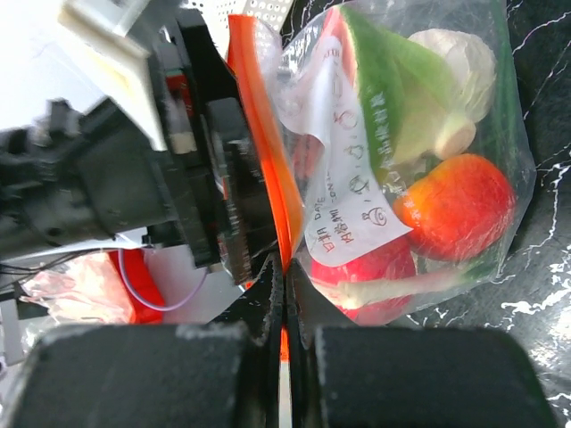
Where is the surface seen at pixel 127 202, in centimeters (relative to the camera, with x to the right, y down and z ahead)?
(-7.0, -0.6, 15.0)

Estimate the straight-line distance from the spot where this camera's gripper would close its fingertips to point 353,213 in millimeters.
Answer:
50

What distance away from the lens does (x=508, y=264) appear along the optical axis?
0.925ft

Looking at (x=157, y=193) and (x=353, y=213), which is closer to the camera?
(x=157, y=193)

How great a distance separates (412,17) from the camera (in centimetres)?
31.6

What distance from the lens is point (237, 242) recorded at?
0.501 ft

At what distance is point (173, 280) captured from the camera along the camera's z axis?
78.7 cm

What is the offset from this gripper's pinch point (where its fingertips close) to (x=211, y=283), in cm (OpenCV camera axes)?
(-14.5, 10.3, 50.6)

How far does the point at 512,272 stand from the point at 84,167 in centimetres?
30.6

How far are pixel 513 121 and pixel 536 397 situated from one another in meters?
0.29

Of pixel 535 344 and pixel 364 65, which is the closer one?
pixel 364 65

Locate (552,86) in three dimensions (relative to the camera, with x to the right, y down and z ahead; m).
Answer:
(0.190, -0.095, 0.249)

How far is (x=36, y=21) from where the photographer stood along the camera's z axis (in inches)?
22.05

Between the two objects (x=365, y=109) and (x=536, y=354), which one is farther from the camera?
(x=536, y=354)

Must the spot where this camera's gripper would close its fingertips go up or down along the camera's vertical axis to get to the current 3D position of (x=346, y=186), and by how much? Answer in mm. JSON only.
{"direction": "up", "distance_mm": 35}

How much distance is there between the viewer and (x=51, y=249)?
15.8cm

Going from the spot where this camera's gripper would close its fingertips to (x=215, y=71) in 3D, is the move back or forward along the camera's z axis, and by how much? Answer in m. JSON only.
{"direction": "forward", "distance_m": 0.019}

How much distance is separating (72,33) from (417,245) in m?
0.20

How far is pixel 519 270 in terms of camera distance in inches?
10.88

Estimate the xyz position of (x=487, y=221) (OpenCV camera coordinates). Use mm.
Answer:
(135, 3, 236)

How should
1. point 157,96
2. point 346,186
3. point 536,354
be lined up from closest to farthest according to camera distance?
point 157,96
point 346,186
point 536,354

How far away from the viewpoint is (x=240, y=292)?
584mm

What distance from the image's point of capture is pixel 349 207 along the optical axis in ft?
0.58

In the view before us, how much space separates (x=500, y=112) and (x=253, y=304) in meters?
0.27

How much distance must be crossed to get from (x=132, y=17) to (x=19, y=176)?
83mm

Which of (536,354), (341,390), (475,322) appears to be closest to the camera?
(341,390)

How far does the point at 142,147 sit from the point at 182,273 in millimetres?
644
